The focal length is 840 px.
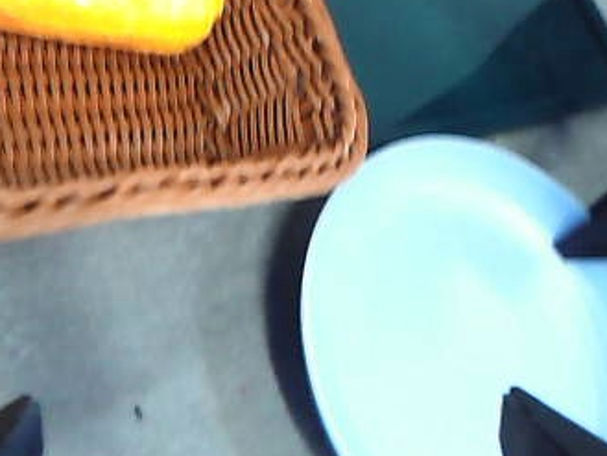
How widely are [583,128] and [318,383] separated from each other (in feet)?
0.874

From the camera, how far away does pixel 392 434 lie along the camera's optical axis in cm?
34.7

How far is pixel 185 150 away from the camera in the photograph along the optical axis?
1.145 feet

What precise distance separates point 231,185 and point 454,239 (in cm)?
15.8

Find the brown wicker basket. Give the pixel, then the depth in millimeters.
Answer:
[41,157], 314 millimeters

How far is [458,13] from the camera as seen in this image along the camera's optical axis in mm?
485

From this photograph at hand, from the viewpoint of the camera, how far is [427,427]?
35.7 centimetres

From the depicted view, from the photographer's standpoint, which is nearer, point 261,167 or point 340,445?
point 261,167

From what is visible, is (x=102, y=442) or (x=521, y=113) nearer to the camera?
(x=102, y=442)

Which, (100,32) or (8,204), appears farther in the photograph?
(100,32)

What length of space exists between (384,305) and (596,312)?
120 millimetres

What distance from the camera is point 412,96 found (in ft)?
1.431

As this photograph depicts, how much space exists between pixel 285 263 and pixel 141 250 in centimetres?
6.4

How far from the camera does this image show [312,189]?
301 mm

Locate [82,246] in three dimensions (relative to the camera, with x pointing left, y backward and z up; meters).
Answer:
(0.085, -0.321, -0.007)

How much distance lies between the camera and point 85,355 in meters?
0.304

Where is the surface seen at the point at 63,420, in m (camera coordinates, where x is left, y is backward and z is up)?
(0.084, -0.291, -0.067)

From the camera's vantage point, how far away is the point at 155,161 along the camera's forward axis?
1.113ft
